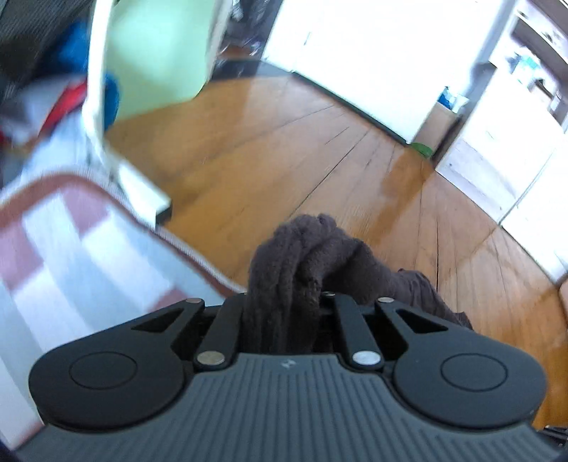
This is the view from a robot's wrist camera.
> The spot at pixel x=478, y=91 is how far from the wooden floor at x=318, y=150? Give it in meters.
distance from the wooden floor at x=318, y=150 to the spot at pixel x=478, y=91 is roughly 0.892 meters
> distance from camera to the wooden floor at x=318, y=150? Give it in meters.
In this image, the depth of the wooden floor at x=318, y=150 is roughly 0.678 meters.
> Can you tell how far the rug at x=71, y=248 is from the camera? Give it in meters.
From where the picture was taken, the rug at x=71, y=248 is about 0.250 meters away.
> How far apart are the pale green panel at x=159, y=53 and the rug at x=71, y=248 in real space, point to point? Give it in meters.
The rug at x=71, y=248 lies at a distance from the pale green panel at x=159, y=53 of about 0.445 meters.
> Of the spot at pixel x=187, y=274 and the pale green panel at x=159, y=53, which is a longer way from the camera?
Between the pale green panel at x=159, y=53 and the spot at pixel x=187, y=274, the one that lies farther from the camera is the pale green panel at x=159, y=53.
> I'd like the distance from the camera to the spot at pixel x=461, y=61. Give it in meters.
In this image, the depth of the spot at pixel x=461, y=61 is roughly 0.811 meters.
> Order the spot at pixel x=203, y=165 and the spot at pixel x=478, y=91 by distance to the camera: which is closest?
Comparing the spot at pixel x=203, y=165 and the spot at pixel x=478, y=91, the smaller distance from the camera belongs to the spot at pixel x=203, y=165.
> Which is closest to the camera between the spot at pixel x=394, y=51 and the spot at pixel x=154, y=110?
The nearer to the camera, of the spot at pixel x=394, y=51 and the spot at pixel x=154, y=110, is the spot at pixel x=154, y=110.
